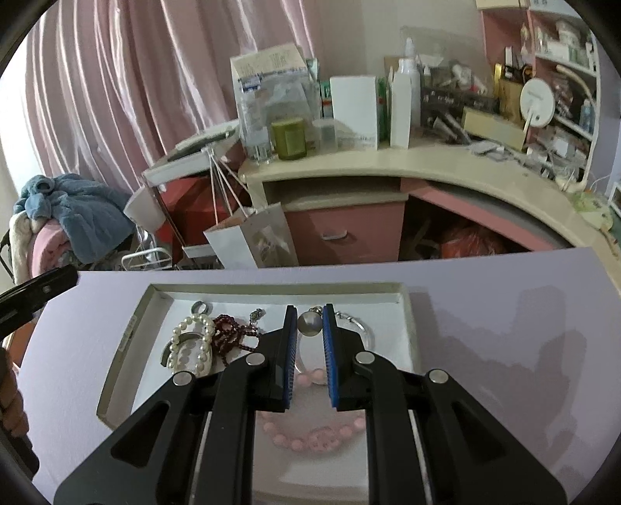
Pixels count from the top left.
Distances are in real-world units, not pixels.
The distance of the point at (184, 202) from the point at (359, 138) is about 492 mm.
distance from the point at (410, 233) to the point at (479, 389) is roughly 745 mm
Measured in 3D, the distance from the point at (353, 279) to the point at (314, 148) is 431 mm.
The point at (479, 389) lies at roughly 143 mm from the camera.
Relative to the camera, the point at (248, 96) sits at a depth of 446 mm.
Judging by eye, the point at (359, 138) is 537 mm from the camera.
